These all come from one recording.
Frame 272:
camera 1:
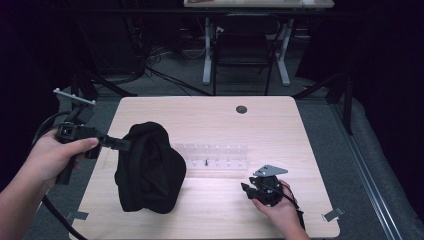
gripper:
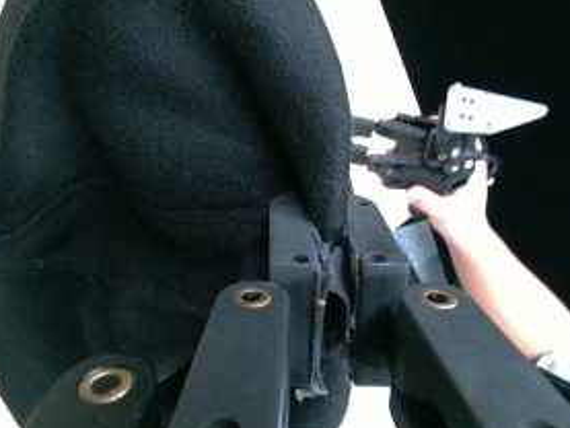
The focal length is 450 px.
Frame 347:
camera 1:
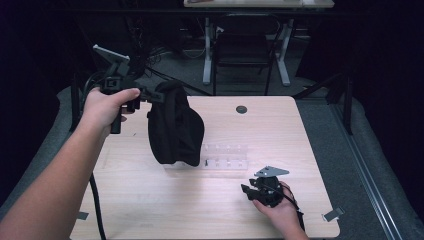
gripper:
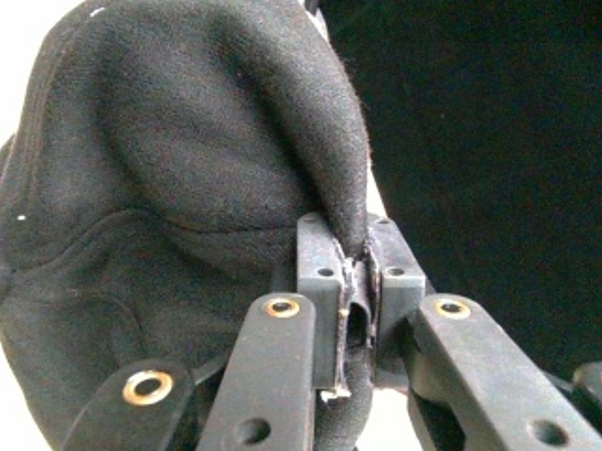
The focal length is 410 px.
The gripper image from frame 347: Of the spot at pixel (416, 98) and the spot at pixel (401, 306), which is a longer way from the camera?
spot at pixel (416, 98)
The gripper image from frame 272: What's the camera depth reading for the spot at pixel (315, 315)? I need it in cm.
9
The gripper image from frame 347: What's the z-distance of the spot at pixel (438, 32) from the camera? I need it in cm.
129
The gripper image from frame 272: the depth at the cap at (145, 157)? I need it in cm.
12
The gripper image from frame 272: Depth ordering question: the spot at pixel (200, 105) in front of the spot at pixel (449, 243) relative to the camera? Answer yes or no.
yes
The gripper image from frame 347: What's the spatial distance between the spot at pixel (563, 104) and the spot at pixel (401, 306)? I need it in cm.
122
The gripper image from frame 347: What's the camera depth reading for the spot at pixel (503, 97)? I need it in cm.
117
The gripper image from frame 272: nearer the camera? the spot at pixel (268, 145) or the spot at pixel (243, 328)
spot at pixel (243, 328)
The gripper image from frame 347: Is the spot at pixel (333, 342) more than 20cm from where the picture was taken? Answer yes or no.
no
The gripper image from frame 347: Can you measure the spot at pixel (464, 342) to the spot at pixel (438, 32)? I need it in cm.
145
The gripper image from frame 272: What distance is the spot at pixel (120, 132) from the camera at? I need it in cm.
12
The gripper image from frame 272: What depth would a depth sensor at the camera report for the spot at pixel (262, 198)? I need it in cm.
13
